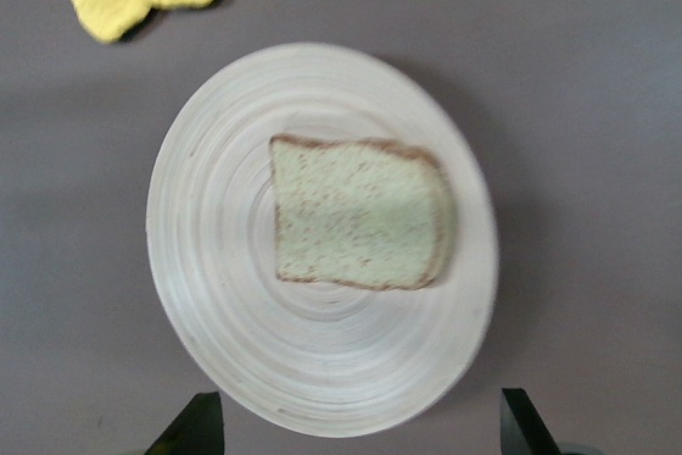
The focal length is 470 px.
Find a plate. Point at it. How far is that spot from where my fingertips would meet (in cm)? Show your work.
Where the fingertips would meet: pixel (361, 398), depth: about 16.4 cm
Plate: pixel (325, 359), depth: about 38.9 cm
Forward = object depth - fingertip depth = 38.9 - 16.4 = 22.5 cm
Right of the fingertips: about -4.4 cm
Down from the fingertips: about 5.0 cm
Straight-line distance = sqrt(forward^2 + right^2 + down^2) = sqrt(22.5^2 + (-4.4)^2 + 5.0^2) = 23.5 cm
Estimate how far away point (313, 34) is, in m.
0.380
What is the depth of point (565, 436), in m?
0.356
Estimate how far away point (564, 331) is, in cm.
34.6
